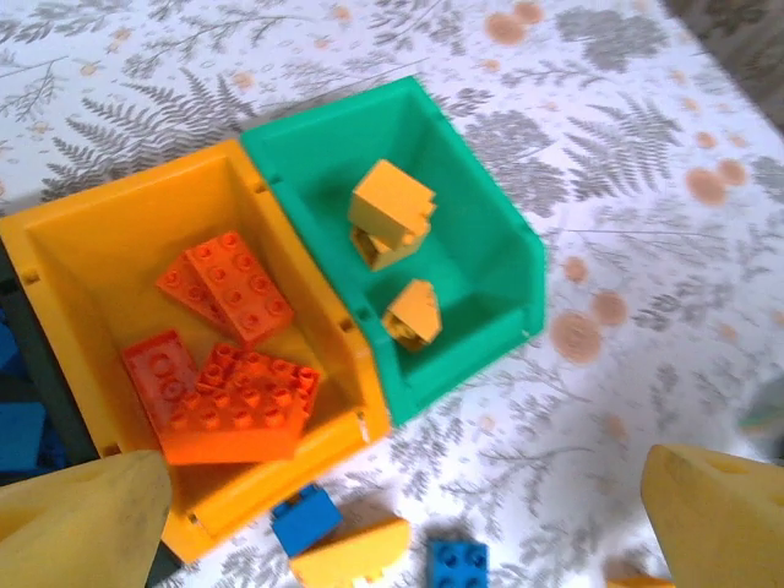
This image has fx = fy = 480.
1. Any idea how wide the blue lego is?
~3.1 cm
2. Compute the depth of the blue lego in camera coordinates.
~24.3 cm
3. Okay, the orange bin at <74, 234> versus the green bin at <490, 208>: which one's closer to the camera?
The orange bin
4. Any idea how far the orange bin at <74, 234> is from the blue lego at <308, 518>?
~18.7 cm
